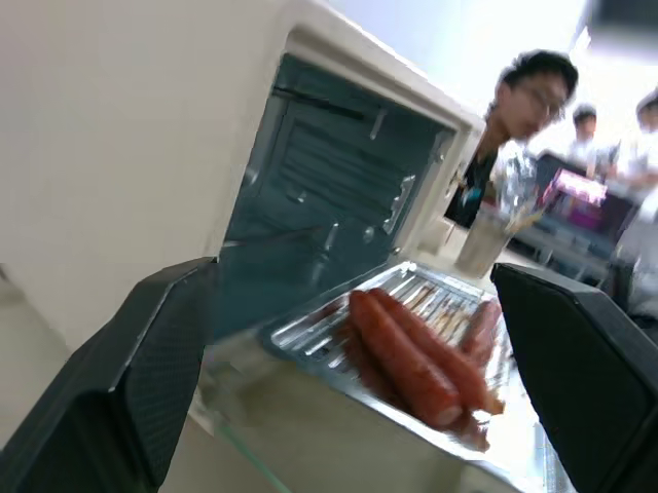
Operator: Need depth of the spot at pixel 476,429 from the camera. Answer in a sentence.
Robot: The photo places the spot at pixel 476,429 at a depth of 22.1cm.
Operator: camera to the spot at pixel 461,397 distance pls
Answer in a sentence.
Robot: The z-distance from the camera to the spot at pixel 461,397 is 22.4cm.
Operator: Compute the depth of the spot at pixel 433,312 in camera coordinates. Answer in a sentence.
Robot: Measured from the camera, the spot at pixel 433,312 is 38.6cm away.
Operator: So how far is the spot at pixel 547,118 from the spot at pixel 364,241? Reply in plain English.
Robot: Straight-line distance, the spot at pixel 547,118 to the spot at pixel 364,241: 75.1cm.
Operator: How far apart, point to point, are the spot at pixel 458,392 and the spot at pixel 558,96? Answer in a sentence.
Robot: Measured point to point, the spot at pixel 458,392 and the spot at pixel 558,96 are 96.1cm apart.
Operator: How far is the spot at pixel 547,118 from me, looking through this camera? Answer in a sentence.
Robot: The estimated depth of the spot at pixel 547,118 from the camera is 95.6cm.
